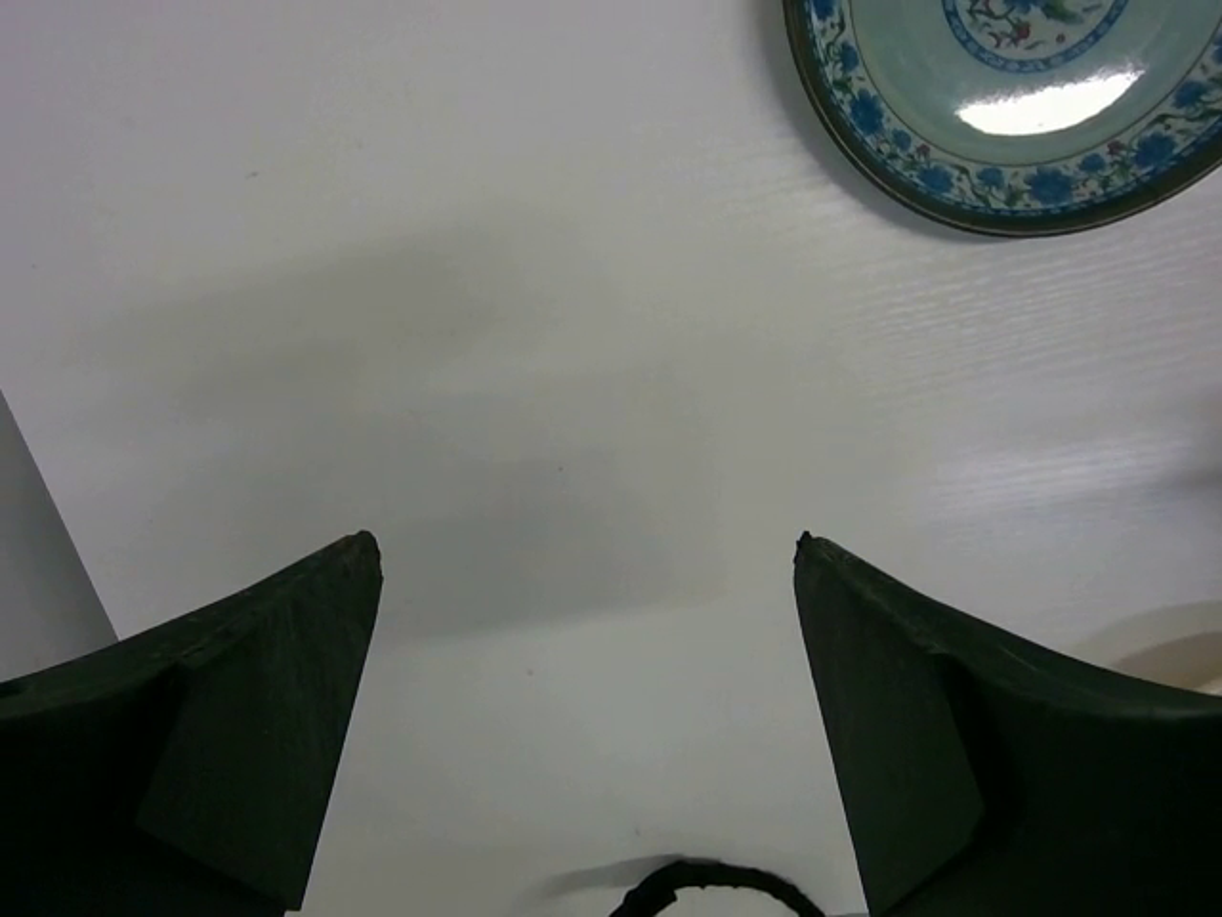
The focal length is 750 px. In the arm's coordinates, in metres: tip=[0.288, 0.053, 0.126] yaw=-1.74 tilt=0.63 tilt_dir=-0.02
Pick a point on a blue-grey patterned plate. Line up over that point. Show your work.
Blue-grey patterned plate: pixel (1007, 115)
Spot straight below the gripper: (635, 429)
Gap right in the image ≈ 0.113 m
Gap up in the image ≈ 0.098 m
Image right, in the arm's axes = (cos(yaw), sin(yaw)) = (cos(-1.74), sin(-1.74)) = (-0.168, -0.986)
Image up, in the arm's axes = (-sin(yaw), cos(yaw)) = (0.986, -0.168)
Move = gap right × image right + gap up × image up = 0.113 × (-0.168, -0.986) + 0.098 × (0.986, -0.168) = (0.078, -0.128) m
New position = tip + move = (0.288, 0.053) + (0.078, -0.128) = (0.366, -0.075) m
Distance to move = √(0.078² + (-0.128)²) = 0.150 m
Lined up before moving (within 0.02 m)? 0.150 ≥ 0.02, so no
